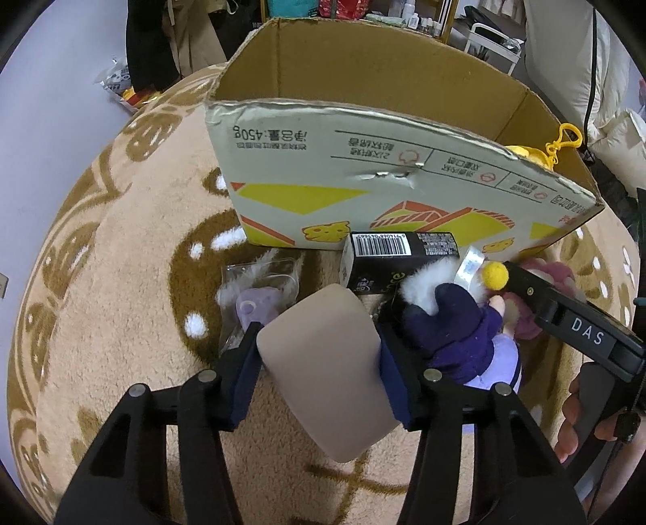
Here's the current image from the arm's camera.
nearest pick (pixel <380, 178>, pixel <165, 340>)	pixel <380, 178>
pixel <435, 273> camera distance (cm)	11.7
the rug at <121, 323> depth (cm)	13.9
